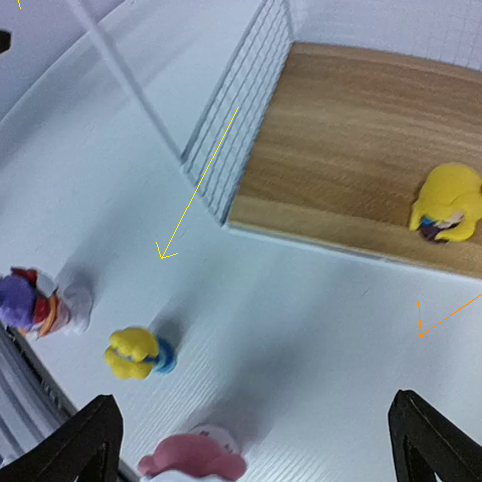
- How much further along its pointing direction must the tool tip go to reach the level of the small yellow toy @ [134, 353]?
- 7 cm
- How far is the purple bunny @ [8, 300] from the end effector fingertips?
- 17 cm
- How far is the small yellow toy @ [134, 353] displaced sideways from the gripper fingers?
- 6 cm left
